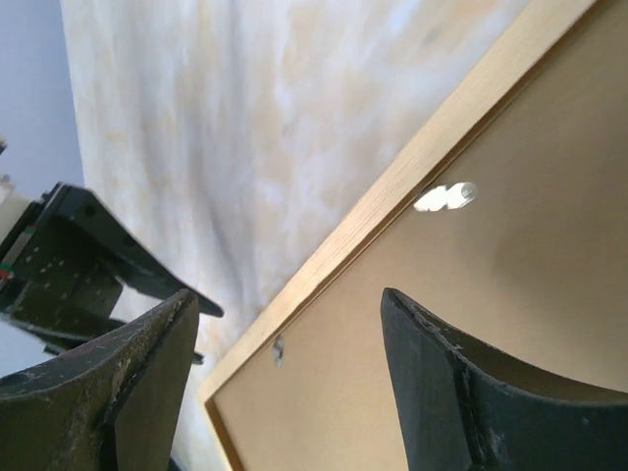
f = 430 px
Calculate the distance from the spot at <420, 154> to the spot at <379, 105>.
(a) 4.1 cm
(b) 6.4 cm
a
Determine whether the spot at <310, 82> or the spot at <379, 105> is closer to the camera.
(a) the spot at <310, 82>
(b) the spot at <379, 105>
b
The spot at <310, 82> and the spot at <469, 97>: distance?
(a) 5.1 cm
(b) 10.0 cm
b
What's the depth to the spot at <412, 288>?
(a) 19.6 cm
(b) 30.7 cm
a
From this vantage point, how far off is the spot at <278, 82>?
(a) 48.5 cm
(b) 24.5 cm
b
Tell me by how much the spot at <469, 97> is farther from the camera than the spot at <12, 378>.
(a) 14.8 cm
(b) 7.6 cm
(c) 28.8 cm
b
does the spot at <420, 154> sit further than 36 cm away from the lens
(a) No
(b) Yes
a
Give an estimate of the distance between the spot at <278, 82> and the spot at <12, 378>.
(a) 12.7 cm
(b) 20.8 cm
b
